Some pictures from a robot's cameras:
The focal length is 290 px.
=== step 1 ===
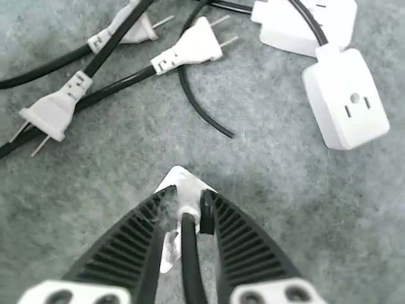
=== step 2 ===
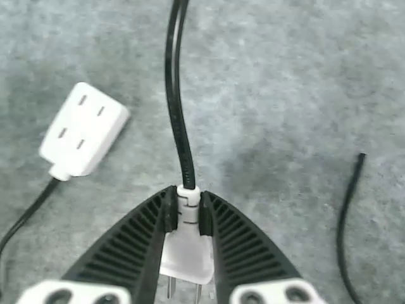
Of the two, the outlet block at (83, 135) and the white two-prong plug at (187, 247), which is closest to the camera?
the white two-prong plug
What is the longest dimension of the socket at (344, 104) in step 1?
5.7 centimeters
